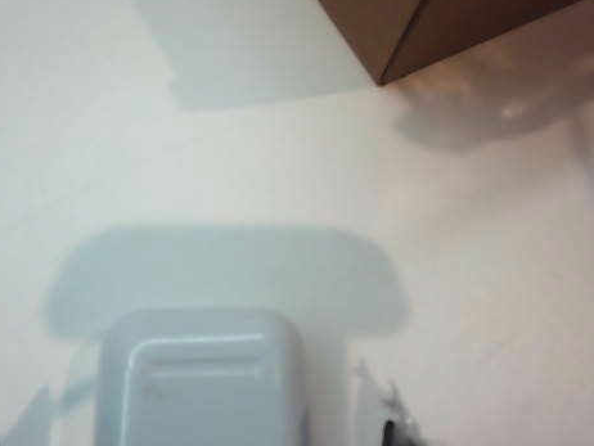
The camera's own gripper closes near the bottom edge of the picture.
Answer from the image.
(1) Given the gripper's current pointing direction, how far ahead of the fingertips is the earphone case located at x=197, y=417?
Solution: Around 1.4 centimeters forward.
